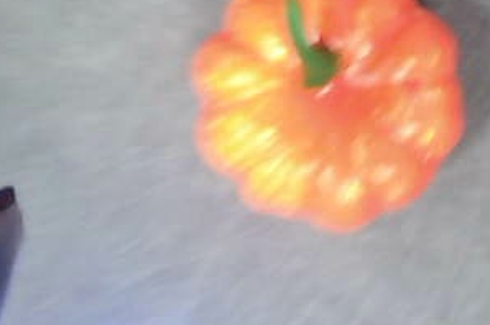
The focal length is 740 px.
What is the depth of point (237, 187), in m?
0.266
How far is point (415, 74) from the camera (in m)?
0.212
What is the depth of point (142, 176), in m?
0.271
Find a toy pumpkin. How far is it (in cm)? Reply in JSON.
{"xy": [328, 92], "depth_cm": 21.7}
